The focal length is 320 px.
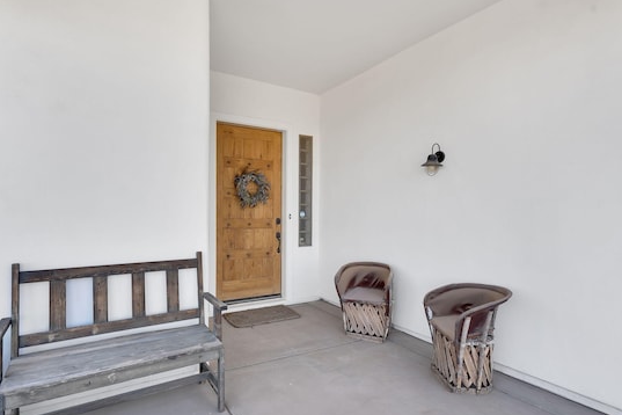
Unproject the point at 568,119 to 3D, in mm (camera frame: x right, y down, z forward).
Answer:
(1746, -594, 2360)

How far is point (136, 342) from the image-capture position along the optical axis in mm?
1972

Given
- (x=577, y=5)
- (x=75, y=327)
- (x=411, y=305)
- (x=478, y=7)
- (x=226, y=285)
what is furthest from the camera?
(x=226, y=285)

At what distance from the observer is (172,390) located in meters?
2.24

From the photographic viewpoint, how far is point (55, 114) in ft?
6.38

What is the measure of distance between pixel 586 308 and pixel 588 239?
1.50 ft

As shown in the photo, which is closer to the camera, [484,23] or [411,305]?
[484,23]

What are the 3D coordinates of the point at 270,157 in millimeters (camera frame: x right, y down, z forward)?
(-568, -686, 4435)

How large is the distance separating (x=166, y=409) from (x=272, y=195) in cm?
287

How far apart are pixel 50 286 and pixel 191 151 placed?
128cm

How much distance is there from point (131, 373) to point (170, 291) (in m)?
0.64

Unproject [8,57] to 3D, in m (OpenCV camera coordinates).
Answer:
(-1.79, -0.89, 1.83)

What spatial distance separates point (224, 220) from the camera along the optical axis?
4.06 meters

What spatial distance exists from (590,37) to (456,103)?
926 millimetres

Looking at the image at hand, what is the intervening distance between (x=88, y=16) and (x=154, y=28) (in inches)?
16.0

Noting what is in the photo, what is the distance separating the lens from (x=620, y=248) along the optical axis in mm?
2128

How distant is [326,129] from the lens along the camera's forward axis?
4658 millimetres

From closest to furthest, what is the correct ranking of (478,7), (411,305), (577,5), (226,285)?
(577,5) → (478,7) → (411,305) → (226,285)

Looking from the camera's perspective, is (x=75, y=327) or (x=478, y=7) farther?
(x=478, y=7)

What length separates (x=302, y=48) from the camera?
11.3 feet

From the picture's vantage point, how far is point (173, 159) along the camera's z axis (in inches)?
92.6

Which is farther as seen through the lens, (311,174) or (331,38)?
(311,174)

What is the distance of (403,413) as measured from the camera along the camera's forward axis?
2.10 m
